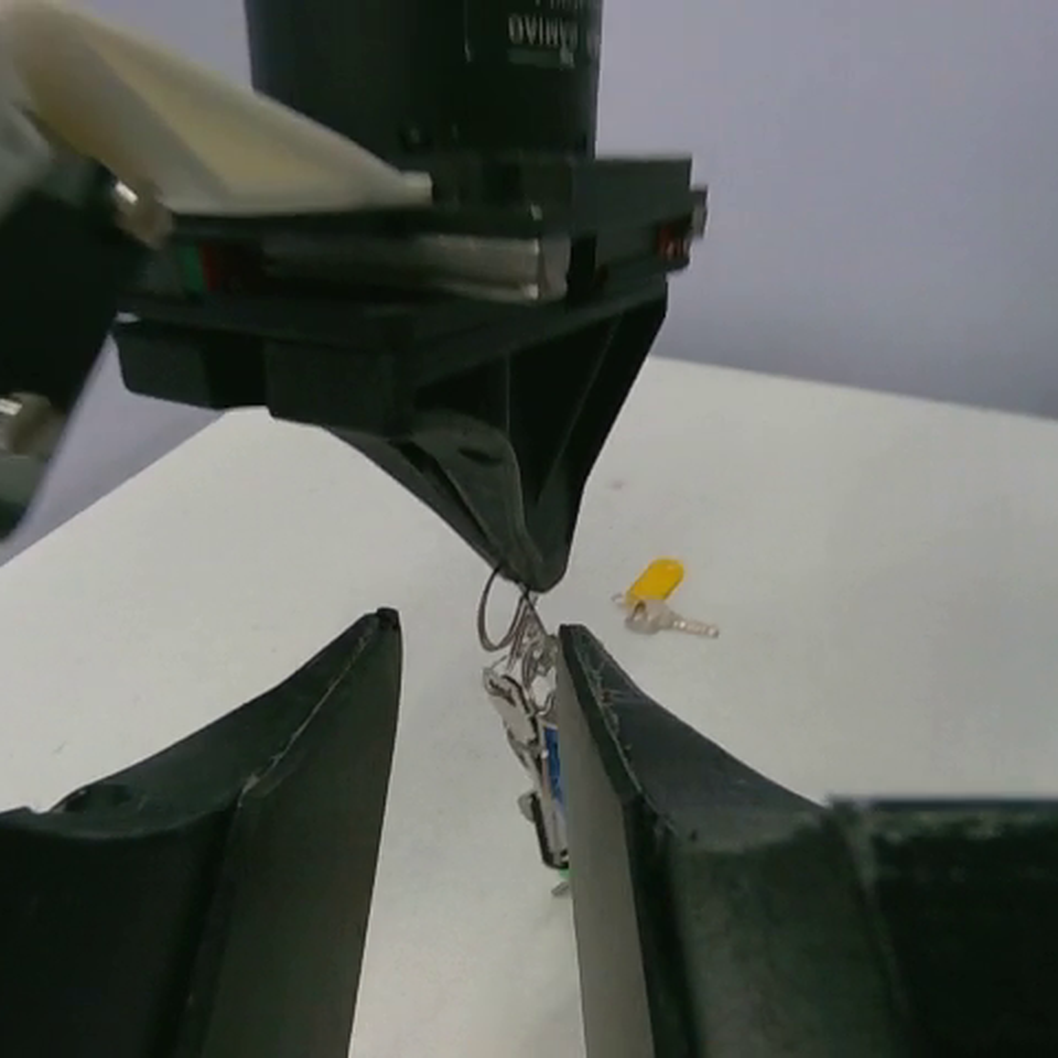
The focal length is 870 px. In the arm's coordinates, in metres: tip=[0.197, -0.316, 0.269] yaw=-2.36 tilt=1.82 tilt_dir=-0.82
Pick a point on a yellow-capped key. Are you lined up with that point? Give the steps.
Yellow-capped key: pixel (662, 574)
Spot straight below the gripper: (473, 638)
Error right in the picture ≈ 0.065 m
Error up in the picture ≈ 0.309 m
Picture right, in the arm's axes = (cos(yaw), sin(yaw)) = (cos(-2.36), sin(-2.36)) = (-0.710, -0.704)
Picture up, in the arm's axes = (-sin(yaw), cos(yaw)) = (0.704, -0.710)
Move = error right · picture right + error up · picture up = 0.065 · (-0.710, -0.704) + 0.309 · (0.704, -0.710) = (0.171, -0.265) m
Goal = tip + move = (0.197, -0.316) + (0.171, -0.265) = (0.368, -0.581) m
Distance to move = √(0.171² + (-0.265)²) = 0.315 m
Lined up (within 0.02 m)? 0.315 ≥ 0.02, so no
